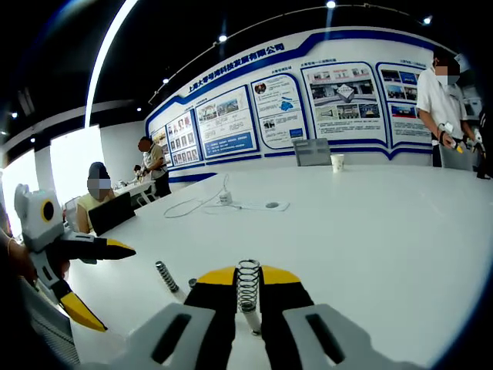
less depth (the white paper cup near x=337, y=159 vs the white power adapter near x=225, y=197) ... the white power adapter
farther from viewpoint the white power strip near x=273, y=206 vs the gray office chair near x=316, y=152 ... the gray office chair
